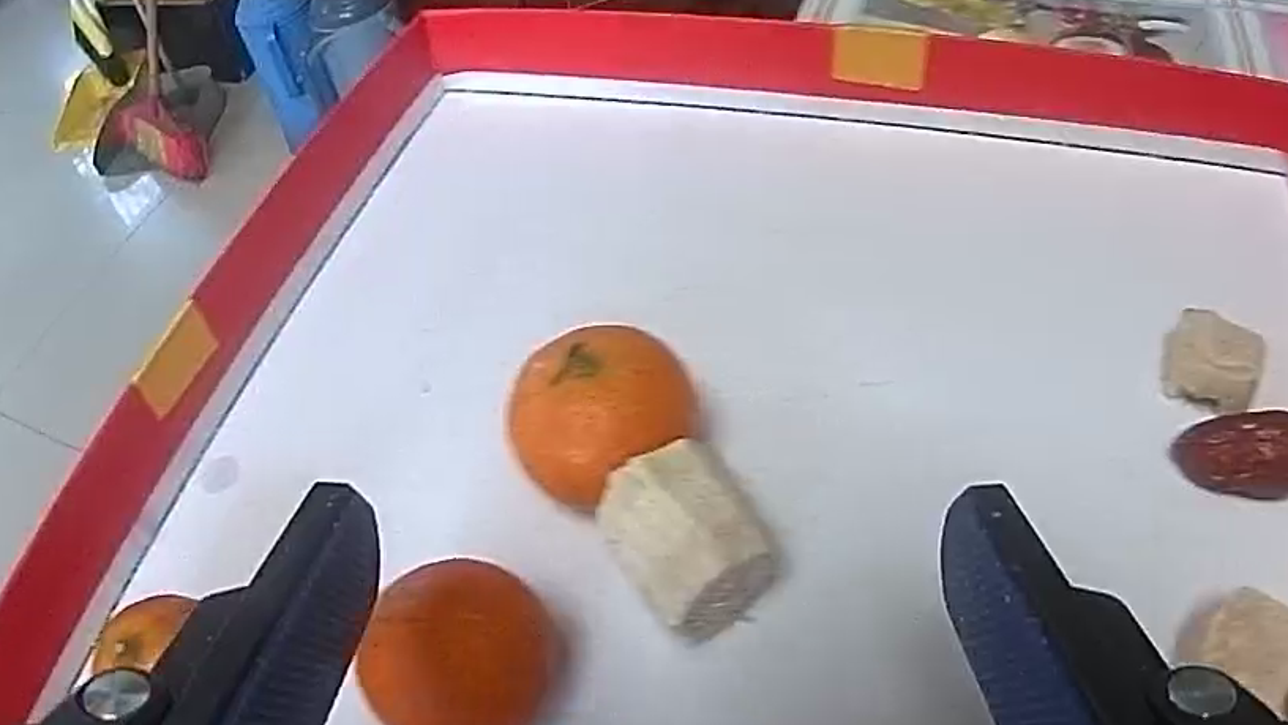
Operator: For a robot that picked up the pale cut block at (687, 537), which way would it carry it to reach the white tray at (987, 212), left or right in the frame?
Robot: Right.
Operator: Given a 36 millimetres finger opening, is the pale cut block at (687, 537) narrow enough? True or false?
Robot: True.
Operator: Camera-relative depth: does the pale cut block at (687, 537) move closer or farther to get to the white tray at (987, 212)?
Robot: Farther.
